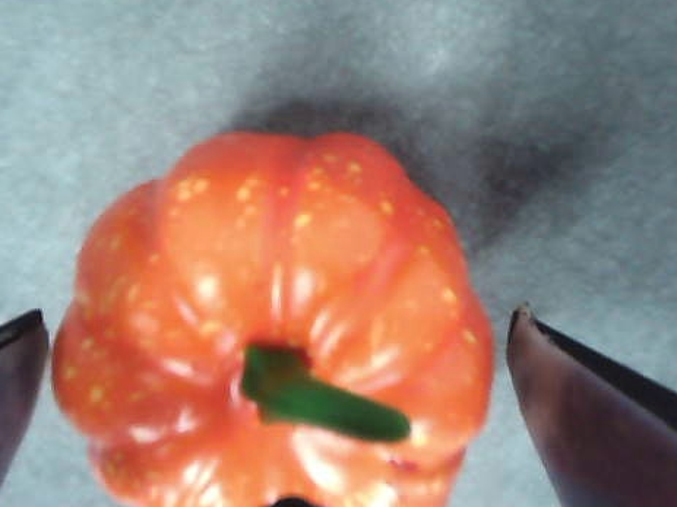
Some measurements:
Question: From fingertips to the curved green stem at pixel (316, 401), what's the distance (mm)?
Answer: My estimate: 49 millimetres.

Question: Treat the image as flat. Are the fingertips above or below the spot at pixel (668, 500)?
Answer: The fingertips appear above the spot at pixel (668, 500) in the image.

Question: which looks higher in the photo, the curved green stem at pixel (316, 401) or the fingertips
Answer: In the photo, the fingertips appear higher than the curved green stem at pixel (316, 401).

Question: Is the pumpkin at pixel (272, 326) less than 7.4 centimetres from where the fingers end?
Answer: Yes.

